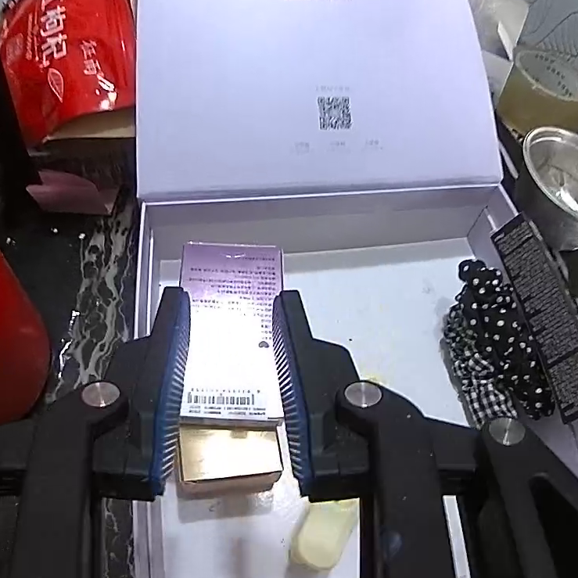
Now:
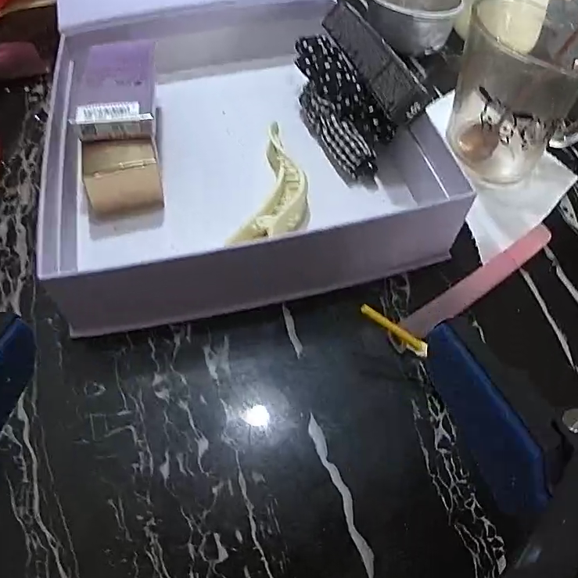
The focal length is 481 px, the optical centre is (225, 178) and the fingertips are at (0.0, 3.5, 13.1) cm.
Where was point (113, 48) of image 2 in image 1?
[219, 249]
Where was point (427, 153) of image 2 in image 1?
out of view
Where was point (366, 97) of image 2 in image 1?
[538, 377]
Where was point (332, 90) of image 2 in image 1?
[497, 353]
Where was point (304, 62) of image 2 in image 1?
[470, 306]
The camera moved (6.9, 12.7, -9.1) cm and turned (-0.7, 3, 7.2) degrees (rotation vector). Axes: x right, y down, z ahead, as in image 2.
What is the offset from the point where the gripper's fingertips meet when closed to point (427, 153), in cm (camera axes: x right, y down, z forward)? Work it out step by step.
Match in image 1: out of view, so can't triangulate
Estimated depth ≈ 26.8 cm
Right of the camera ≈ 12.0 cm
Down from the camera ≈ -1.5 cm
Offset = (right, down, depth) - fingertips = (12.0, -1.5, 26.8) - (0.0, 3.5, 13.1) = (12.0, -5.0, 13.7) cm
Between the fingers? no
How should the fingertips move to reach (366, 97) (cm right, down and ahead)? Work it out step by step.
Match in image 1: (538, 377)
Lens distortion: too large to triangulate
Estimated depth ≈ 29.0 cm
Right of the camera ≈ 8.8 cm
Down from the camera ≈ -5.1 cm
Offset = (right, down, depth) - fingertips = (8.8, -5.1, 29.0) - (0.0, 3.5, 13.1) = (8.8, -8.6, 15.9) cm
Between the fingers? no
